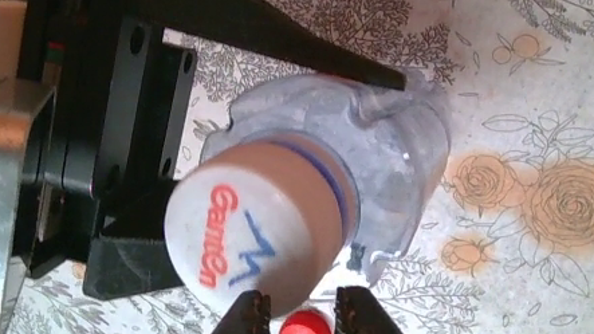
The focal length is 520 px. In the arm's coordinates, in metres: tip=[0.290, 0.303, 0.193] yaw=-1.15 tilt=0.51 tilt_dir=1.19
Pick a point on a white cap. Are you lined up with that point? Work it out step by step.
White cap: at (254, 217)
Spot straight below the gripper: (316, 299)
Offset right in the picture ≈ -0.012 m
Offset up in the picture ≈ 0.016 m
Picture right, in the arm's axes = (cos(yaw), sin(yaw)) = (cos(-1.15), sin(-1.15)) = (0.408, -0.913)
Picture up, in the arm's axes = (-sin(yaw), cos(yaw)) = (0.913, 0.408)
Move = offset right * picture right + offset up * picture up = -0.012 * (0.408, -0.913) + 0.016 * (0.913, 0.408) = (0.010, 0.017) m
Target = tip + move = (0.290, 0.303) + (0.010, 0.017) = (0.300, 0.320) m
Length of the move = sqrt(0.010^2 + 0.017^2) = 0.01972 m
Lined up (within 0.02 m)? 0.01972 < 0.02, so yes
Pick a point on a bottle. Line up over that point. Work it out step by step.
Bottle: at (305, 195)
Spot straight below the gripper: (316, 299)
Offset right in the picture ≈ -0.003 m
Offset up in the picture ≈ 0.020 m
Picture right, in the arm's axes = (cos(yaw), sin(yaw)) = (cos(-1.15), sin(-1.15)) = (0.408, -0.913)
Picture up, in the arm's axes = (-sin(yaw), cos(yaw)) = (0.913, 0.408)
Move = offset right * picture right + offset up * picture up = -0.003 * (0.408, -0.913) + 0.020 * (0.913, 0.408) = (0.017, 0.011) m
Target = tip + move = (0.290, 0.303) + (0.017, 0.011) = (0.307, 0.314) m
Length of the move = sqrt(0.017^2 + 0.011^2) = 0.02025 m
Lined up to begin with (within 0.02 m)? 0.02025 >= 0.02, so no
